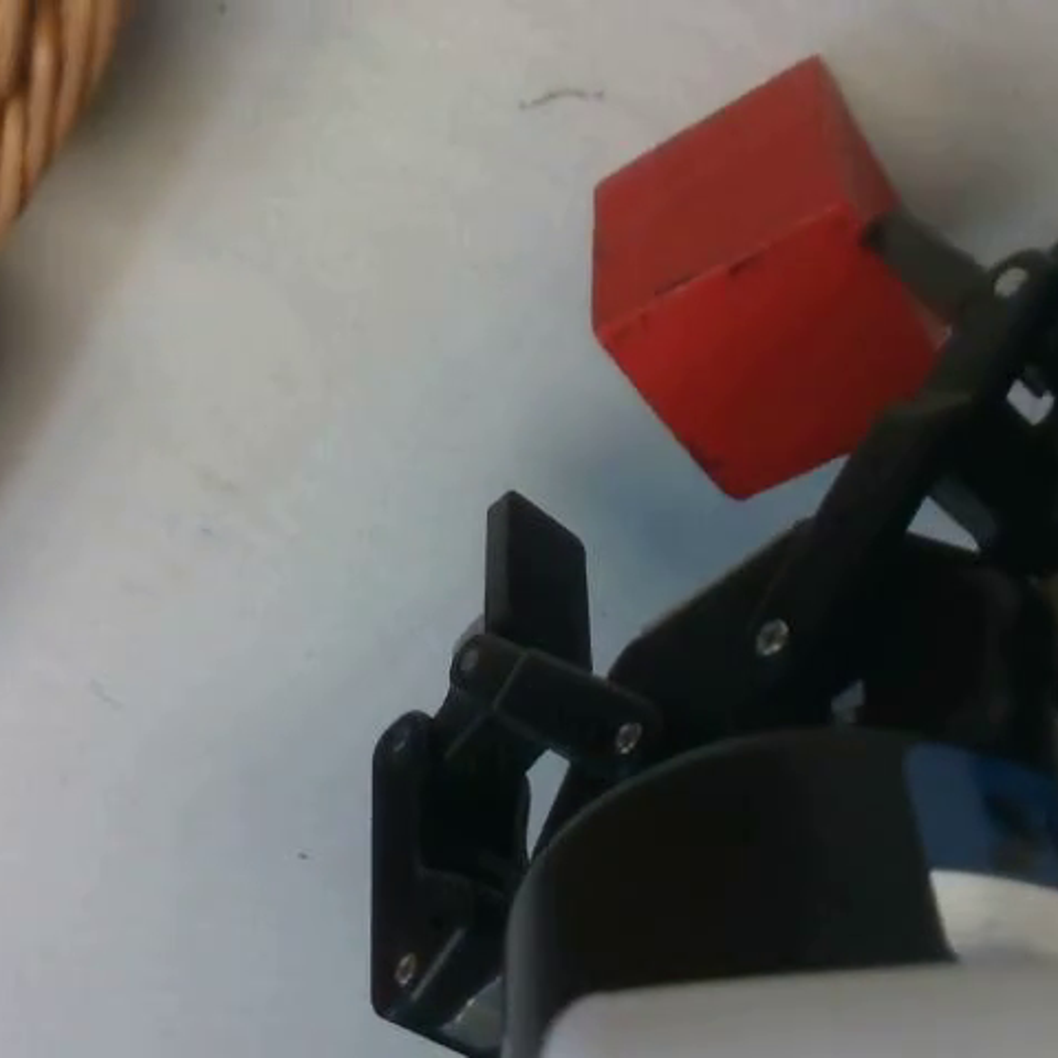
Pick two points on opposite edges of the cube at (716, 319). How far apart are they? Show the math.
True span: about 4.6 cm
Edges: (625, 373), (865, 233)
Span in the image = sqrt((865 - 625)^2 + (373 - 233)^2) = 278 px
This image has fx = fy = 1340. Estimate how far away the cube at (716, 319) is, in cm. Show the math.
Distance from the camera = focal length * true span / span in the image = 1340 * 4.6 / 278 = 22.2 cm
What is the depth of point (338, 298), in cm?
28.6
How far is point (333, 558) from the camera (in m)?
0.34
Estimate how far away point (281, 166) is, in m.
0.26
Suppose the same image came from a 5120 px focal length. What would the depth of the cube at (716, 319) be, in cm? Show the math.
Distance from the camera = focal length * true span / span in the image = 5120 * 4.6 / 278 = 84.7 cm
